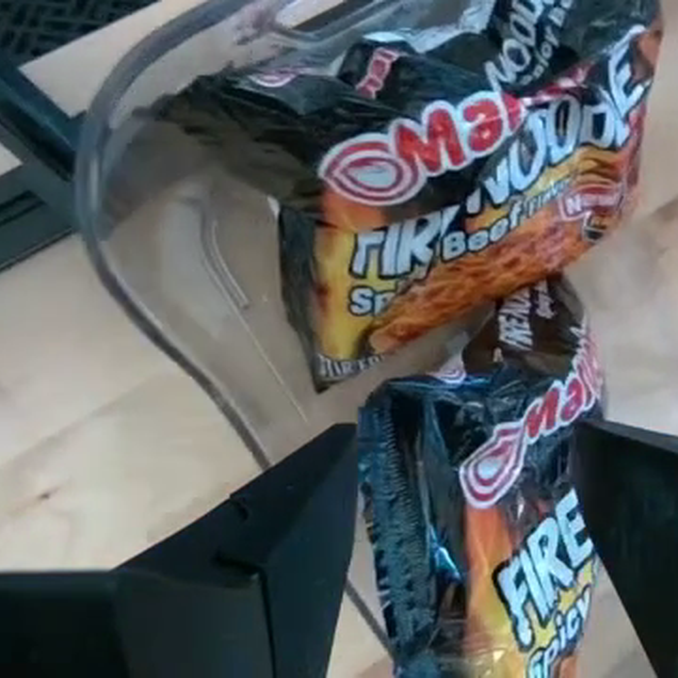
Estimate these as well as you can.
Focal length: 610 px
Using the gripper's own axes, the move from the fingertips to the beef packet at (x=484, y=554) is 7 mm to the right, 35 mm down and 16 mm forward.
